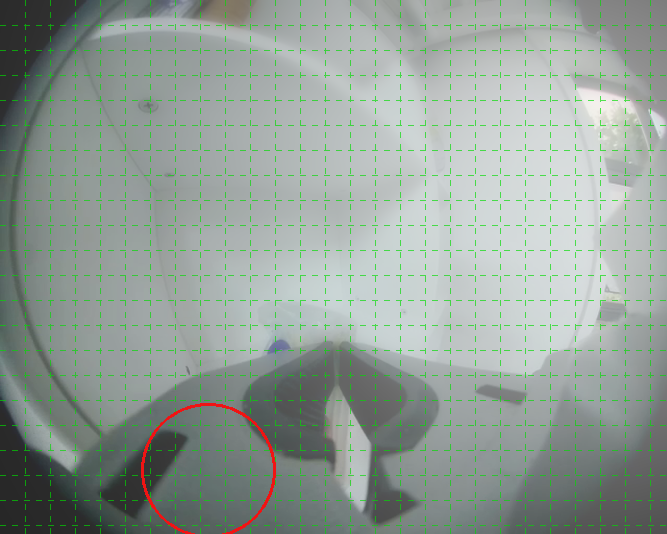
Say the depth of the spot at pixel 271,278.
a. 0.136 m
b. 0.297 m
b
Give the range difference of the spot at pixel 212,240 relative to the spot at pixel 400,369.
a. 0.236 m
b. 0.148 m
b
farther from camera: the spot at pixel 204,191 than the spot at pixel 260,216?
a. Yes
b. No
b
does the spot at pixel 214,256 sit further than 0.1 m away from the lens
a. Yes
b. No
a
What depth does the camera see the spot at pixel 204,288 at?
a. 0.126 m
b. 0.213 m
b
